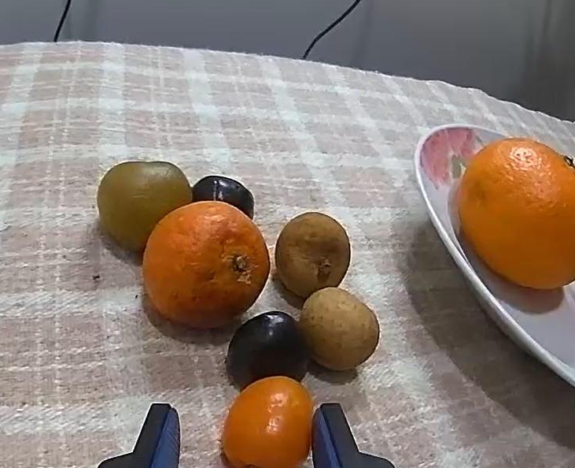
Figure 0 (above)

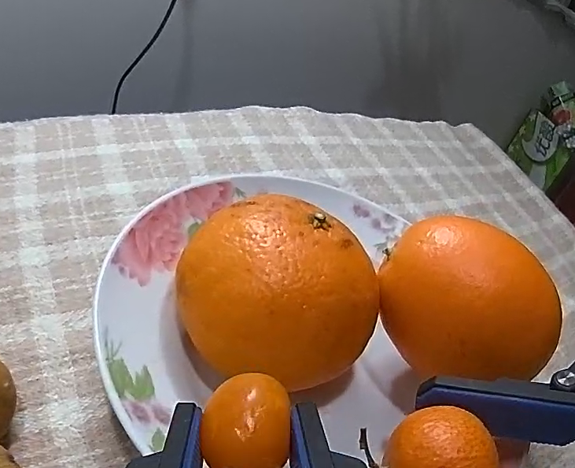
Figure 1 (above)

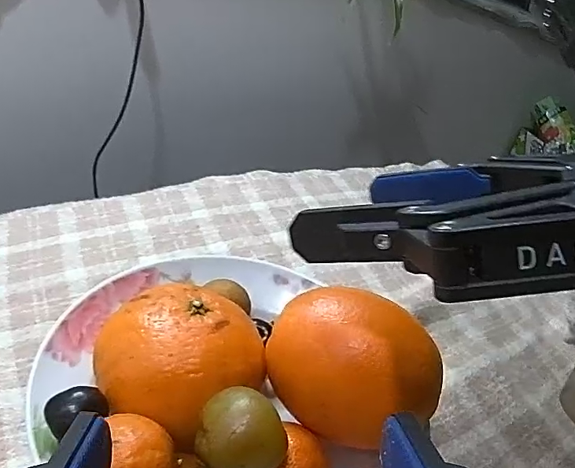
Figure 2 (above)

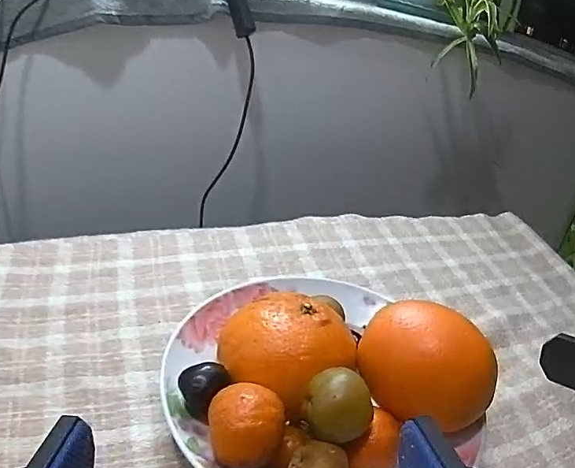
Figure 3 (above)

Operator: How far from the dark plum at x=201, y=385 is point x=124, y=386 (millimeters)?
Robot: 71 millimeters.
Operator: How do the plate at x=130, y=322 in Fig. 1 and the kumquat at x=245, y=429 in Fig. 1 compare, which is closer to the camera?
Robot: The kumquat.
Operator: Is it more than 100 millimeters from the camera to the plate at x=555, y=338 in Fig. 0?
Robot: Yes.
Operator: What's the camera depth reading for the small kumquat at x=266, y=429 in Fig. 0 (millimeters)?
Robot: 111 millimeters.
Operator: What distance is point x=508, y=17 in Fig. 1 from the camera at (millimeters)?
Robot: 612 millimeters.
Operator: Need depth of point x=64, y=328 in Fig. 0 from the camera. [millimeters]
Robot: 135 millimeters.
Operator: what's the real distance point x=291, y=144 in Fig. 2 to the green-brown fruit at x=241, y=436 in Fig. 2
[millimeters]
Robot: 489 millimeters.
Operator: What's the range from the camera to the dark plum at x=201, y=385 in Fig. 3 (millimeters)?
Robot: 212 millimeters.
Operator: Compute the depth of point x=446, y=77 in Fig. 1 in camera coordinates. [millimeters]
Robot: 651 millimeters.
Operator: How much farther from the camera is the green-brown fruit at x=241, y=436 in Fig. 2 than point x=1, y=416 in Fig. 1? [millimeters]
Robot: 27 millimeters.
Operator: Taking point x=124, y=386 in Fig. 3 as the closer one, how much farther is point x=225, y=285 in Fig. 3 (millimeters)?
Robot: 94 millimeters.
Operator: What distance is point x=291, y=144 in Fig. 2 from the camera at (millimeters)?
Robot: 603 millimeters.
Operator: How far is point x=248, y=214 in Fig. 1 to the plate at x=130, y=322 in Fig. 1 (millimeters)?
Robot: 53 millimeters.
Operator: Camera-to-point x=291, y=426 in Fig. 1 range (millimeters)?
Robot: 109 millimeters.
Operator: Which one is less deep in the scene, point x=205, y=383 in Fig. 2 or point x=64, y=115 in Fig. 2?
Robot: Point x=205, y=383 in Fig. 2.
